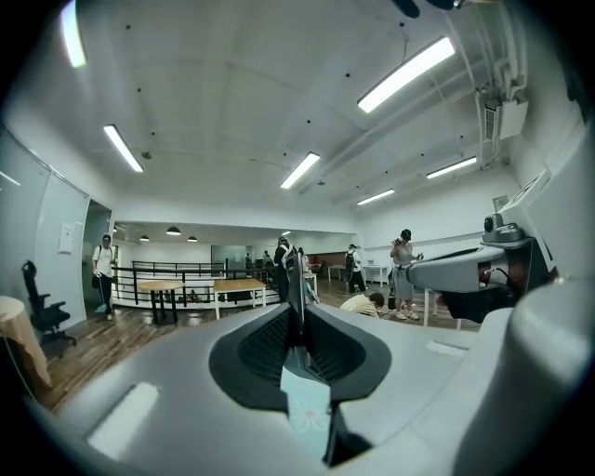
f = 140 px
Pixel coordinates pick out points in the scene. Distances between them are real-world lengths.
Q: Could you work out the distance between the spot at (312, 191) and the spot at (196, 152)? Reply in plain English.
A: Close to 11.5 ft.
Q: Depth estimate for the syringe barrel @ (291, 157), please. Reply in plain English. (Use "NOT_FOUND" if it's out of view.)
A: NOT_FOUND
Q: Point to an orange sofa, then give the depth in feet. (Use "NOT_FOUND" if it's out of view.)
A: NOT_FOUND
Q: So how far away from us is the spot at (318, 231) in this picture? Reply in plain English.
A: 15.9 ft or so.
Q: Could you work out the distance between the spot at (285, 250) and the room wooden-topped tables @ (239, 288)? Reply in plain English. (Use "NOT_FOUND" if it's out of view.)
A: ~4.0 ft
